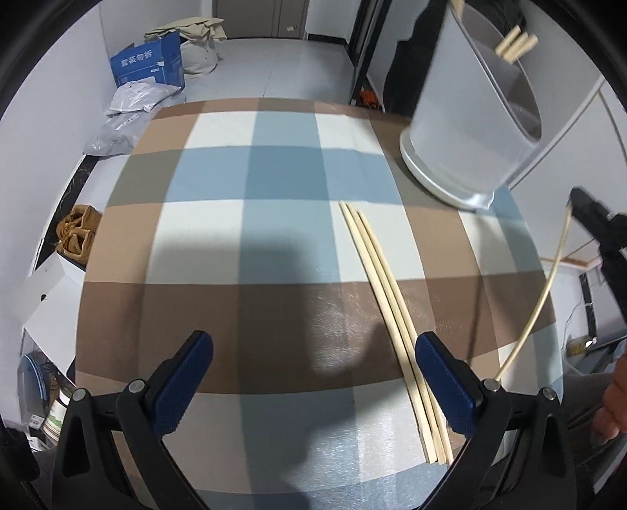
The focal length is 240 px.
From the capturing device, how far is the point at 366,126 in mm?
227

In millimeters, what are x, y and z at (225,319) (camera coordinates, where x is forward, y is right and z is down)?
(129, -50, 30)

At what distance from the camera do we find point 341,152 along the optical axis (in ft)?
0.659

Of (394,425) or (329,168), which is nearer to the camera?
(394,425)

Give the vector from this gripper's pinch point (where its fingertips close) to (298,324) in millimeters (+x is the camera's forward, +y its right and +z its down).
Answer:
(4, -8, -2)

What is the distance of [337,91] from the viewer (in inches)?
40.36

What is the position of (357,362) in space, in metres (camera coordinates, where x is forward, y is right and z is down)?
(0.130, 0.026, 0.055)

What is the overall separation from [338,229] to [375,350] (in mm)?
84

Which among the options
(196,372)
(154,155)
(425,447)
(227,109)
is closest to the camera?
(196,372)

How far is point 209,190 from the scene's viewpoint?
0.163m

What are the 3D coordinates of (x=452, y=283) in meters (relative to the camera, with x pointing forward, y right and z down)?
(0.161, 0.106, 0.012)

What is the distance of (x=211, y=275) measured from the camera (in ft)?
0.454

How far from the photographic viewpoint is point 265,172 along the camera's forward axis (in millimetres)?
178

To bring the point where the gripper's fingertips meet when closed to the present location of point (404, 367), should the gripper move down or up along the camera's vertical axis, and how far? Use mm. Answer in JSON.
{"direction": "down", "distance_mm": 26}

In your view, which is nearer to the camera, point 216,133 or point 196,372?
point 196,372

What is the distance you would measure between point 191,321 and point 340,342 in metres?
0.088

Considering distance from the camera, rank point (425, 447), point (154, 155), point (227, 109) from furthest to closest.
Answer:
point (227, 109), point (154, 155), point (425, 447)

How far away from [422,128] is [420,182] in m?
0.050

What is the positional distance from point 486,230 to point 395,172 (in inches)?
4.31

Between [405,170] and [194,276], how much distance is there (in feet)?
0.659

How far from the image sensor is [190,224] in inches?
5.87

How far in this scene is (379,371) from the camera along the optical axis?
12.9 cm

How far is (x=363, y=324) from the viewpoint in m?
0.140

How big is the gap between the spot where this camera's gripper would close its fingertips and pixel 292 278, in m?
0.034

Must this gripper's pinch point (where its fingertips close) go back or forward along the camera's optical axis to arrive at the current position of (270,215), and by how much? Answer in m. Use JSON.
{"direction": "forward", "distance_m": 0.031}

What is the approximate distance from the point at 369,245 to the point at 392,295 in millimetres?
38

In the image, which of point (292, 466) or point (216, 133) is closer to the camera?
point (292, 466)
